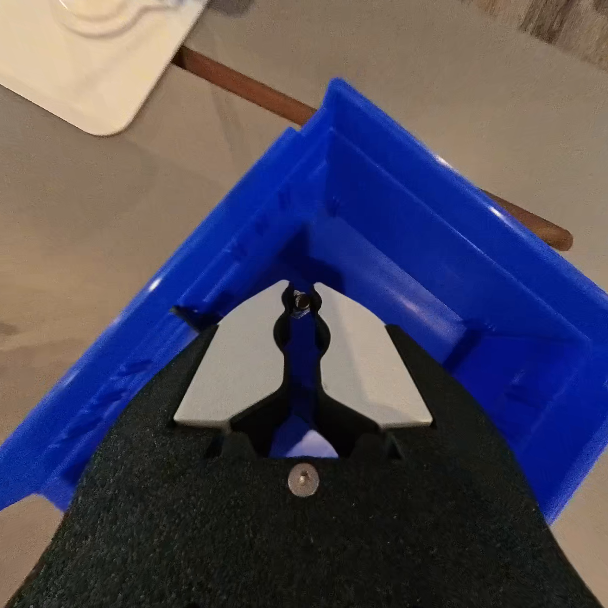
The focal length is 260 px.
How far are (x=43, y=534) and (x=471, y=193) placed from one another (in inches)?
15.56

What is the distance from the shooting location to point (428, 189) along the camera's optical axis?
0.14m

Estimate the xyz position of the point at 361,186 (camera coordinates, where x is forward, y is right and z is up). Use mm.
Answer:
(170, 39, 78)

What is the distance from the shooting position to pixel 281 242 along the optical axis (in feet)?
0.67

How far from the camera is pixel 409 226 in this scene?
172 mm

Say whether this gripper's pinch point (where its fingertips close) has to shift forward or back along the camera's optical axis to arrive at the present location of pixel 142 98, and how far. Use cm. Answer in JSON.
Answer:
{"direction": "forward", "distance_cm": 8.3}

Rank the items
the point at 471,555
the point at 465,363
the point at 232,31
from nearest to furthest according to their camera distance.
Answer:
the point at 471,555, the point at 465,363, the point at 232,31

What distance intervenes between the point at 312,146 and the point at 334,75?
0.16 metres

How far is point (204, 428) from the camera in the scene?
0.06 meters

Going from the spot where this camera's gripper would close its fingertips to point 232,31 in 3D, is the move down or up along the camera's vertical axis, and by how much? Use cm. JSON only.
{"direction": "up", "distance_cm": 24.2}

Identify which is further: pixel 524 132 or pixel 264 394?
pixel 524 132

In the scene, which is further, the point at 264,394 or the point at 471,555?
the point at 264,394

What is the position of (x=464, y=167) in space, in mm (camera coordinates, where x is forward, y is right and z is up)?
(235, 148, 126)

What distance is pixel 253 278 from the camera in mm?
211

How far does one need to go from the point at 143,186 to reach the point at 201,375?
0.747 feet

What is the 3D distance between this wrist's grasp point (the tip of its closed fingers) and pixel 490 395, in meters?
0.15

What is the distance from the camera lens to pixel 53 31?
0.23 meters

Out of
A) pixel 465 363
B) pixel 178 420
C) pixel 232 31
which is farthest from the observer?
pixel 232 31

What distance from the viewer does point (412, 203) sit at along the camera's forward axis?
15.3cm

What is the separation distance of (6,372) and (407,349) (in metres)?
0.32

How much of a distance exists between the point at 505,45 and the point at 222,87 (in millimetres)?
269

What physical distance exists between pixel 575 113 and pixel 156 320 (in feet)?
1.30

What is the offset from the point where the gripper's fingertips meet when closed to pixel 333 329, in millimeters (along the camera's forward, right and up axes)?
(-50, 11, -19)

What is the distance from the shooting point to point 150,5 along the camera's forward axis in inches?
8.90

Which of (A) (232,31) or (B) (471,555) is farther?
(A) (232,31)

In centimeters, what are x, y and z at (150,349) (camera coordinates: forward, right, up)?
(15.2, -9.1, -2.7)

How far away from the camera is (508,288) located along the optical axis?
155 mm
